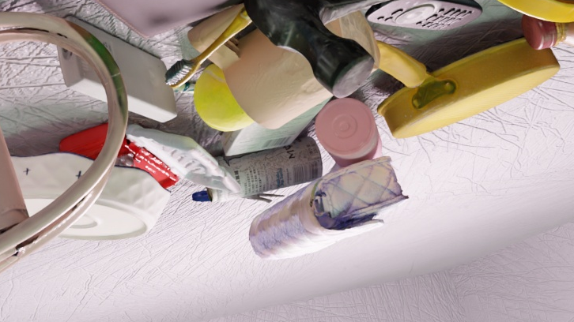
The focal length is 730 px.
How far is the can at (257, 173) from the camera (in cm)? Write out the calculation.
Endpoints: (192, 194), (322, 163)
Real size ≈ 16.9 cm
Size in pixels = √((322 - 192)² + (194 - 163)²) = 134 px
Distance = focal length · real size / size in pixels = 730 · 16.9 / 134 = 92.1 cm
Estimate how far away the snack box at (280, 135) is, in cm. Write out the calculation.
Endpoints: (221, 135), (328, 101)
Real size ≈ 12.3 cm
Size in pixels = √((328 - 221)² + (135 - 101)²) = 112 px
Distance = focal length · real size / size in pixels = 730 · 12.3 / 112 = 80.2 cm
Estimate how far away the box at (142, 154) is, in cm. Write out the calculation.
Endpoints: (59, 145), (241, 187)
Real size ≈ 20.6 cm
Size in pixels = √((241 - 59)² + (187 - 145)²) = 187 px
Distance = focal length · real size / size in pixels = 730 · 20.6 / 187 = 80.4 cm
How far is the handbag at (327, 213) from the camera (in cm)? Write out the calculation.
Endpoints: (249, 241), (398, 182)
Real size ≈ 19.1 cm
Size in pixels = √((398 - 249)² + (241 - 182)²) = 160 px
Distance = focal length · real size / size in pixels = 730 · 19.1 / 160 = 87.1 cm
